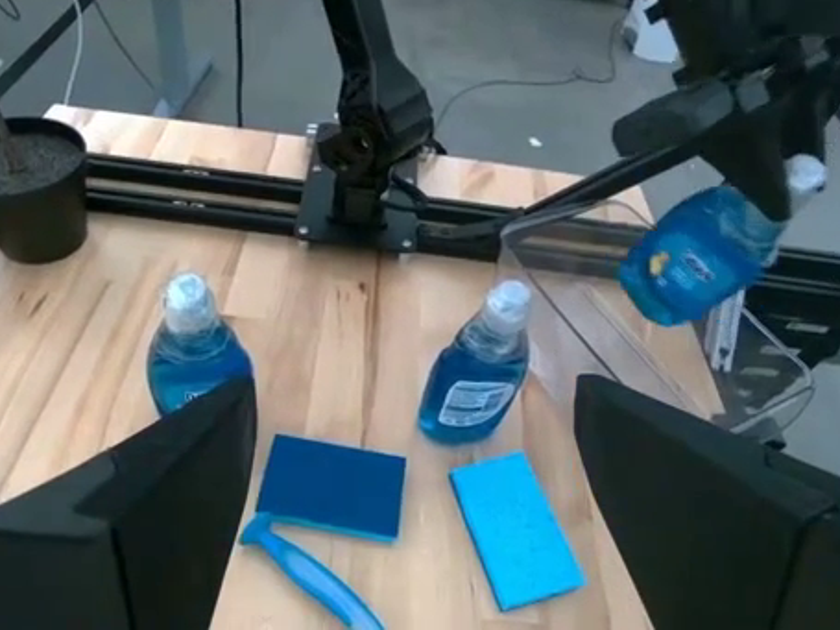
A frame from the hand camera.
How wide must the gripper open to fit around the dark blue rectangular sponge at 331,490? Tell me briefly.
6.1 centimetres wide.

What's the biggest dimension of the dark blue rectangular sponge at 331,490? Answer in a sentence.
I'd say 10.3 centimetres.

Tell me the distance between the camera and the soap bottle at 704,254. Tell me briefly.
Roughly 41.2 centimetres from the viewpoint.

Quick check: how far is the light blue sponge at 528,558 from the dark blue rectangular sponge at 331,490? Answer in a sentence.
That's roughly 14.9 centimetres.

